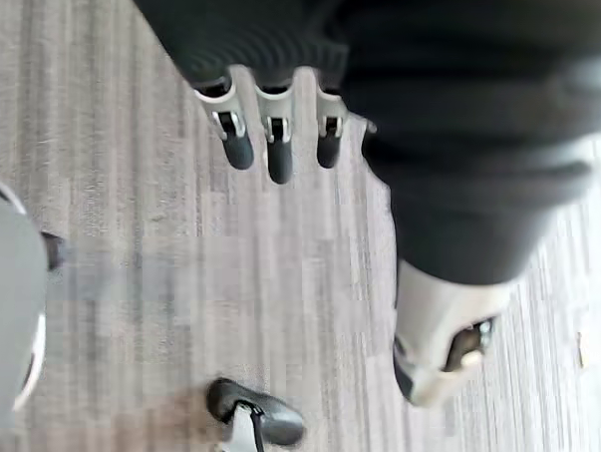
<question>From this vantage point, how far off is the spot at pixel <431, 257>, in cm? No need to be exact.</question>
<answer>7 cm</answer>
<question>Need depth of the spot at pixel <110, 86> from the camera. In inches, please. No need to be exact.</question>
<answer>22 in</answer>
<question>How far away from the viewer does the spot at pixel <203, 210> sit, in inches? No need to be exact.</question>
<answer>23 in</answer>
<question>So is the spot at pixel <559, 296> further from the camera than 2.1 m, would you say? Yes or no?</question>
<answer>no</answer>
